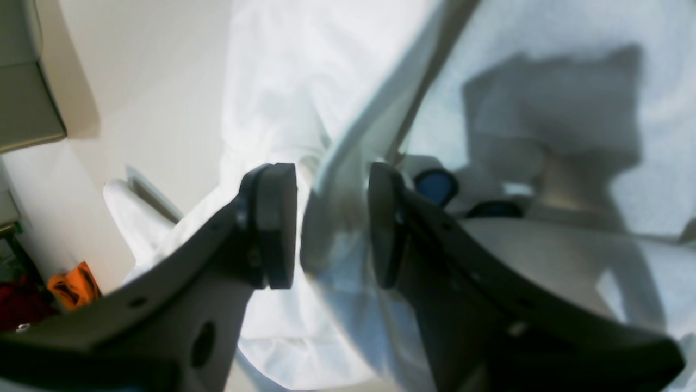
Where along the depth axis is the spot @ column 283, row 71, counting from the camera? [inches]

Roughly 6.9 inches.

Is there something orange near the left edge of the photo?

Yes, there is a small orange item near the left edge.

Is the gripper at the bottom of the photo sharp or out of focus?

Out of focus

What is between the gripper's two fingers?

White fabric

